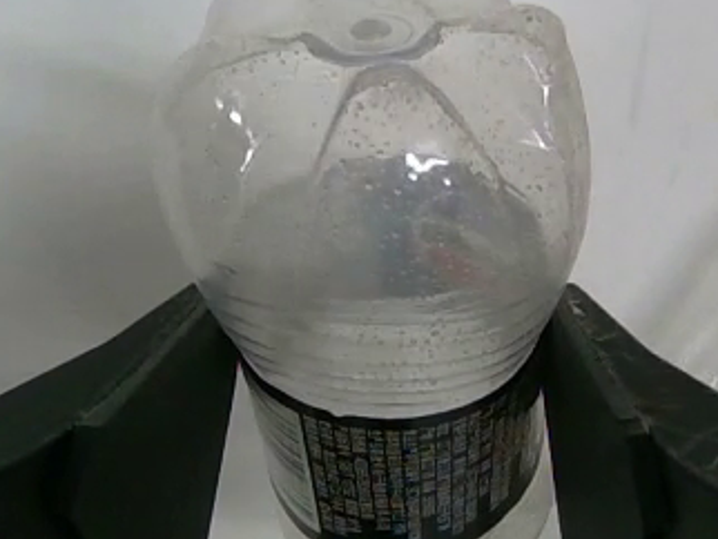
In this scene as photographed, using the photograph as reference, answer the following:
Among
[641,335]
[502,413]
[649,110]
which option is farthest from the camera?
[641,335]

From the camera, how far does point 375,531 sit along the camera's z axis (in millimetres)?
146

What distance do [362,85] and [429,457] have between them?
5.7 cm

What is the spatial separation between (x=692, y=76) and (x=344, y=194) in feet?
0.777

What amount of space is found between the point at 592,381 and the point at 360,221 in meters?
0.034

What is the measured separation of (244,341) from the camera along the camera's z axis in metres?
0.132

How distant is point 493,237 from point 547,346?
3.5cm

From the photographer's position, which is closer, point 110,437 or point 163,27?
point 110,437

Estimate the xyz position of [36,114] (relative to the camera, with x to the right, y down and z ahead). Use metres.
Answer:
(-0.092, -0.045, 0.254)

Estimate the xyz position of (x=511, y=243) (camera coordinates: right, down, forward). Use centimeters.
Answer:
(2.0, -0.3, 11.4)

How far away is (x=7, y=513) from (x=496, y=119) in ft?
0.233

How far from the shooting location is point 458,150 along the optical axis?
0.107m

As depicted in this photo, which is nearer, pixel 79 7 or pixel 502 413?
pixel 502 413

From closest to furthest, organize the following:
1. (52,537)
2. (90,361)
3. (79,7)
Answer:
(52,537)
(90,361)
(79,7)

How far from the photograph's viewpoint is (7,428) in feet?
0.286

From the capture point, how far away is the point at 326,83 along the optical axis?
0.112 meters

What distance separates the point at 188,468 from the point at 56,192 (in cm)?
16.2

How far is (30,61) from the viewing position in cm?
25.0

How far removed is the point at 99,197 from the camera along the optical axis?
0.265 meters

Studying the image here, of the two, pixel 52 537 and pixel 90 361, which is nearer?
pixel 52 537

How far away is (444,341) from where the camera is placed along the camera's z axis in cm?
11.8

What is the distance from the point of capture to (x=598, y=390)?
3.92 inches

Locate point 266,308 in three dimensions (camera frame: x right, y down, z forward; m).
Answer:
(-0.012, 0.005, 0.122)
